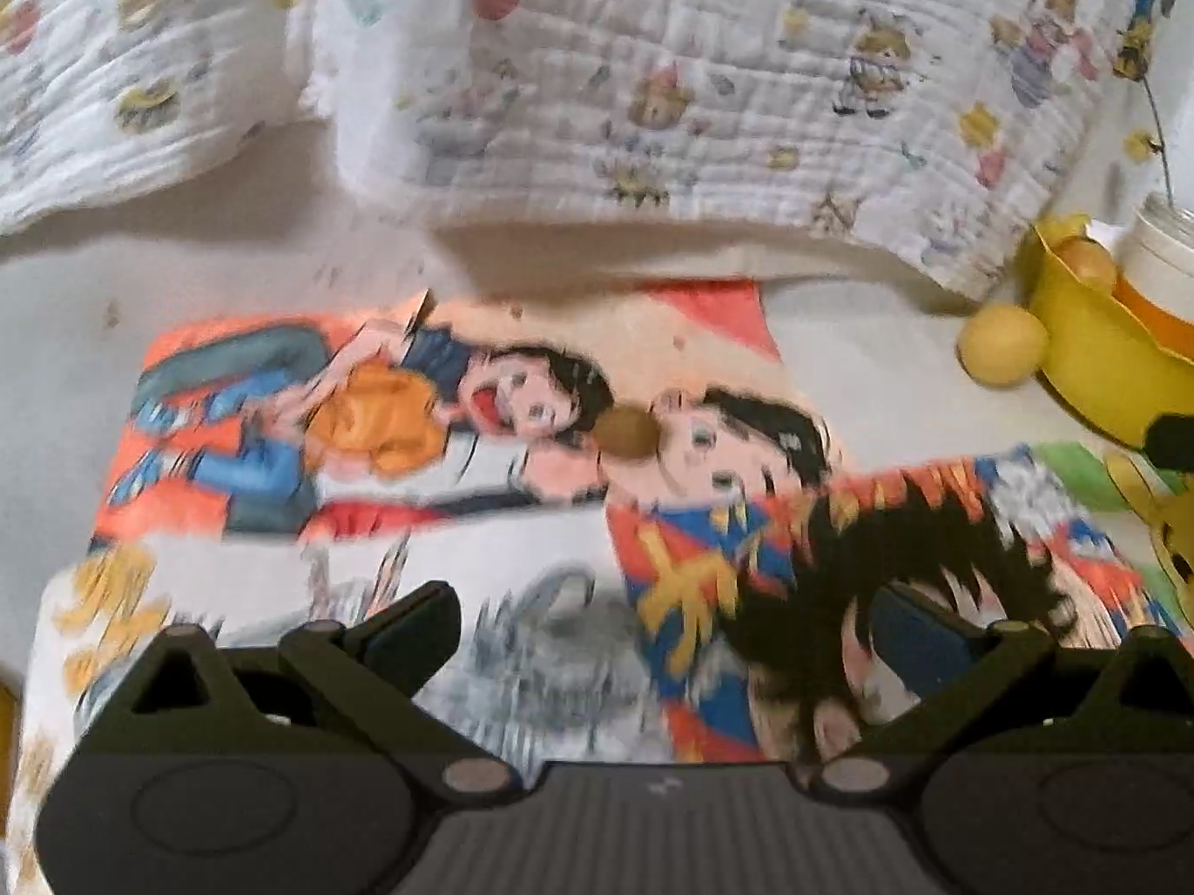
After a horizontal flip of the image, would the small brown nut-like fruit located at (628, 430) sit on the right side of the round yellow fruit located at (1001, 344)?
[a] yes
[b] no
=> a
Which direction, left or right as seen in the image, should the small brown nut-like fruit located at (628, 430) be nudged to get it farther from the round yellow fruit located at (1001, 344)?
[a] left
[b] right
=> a
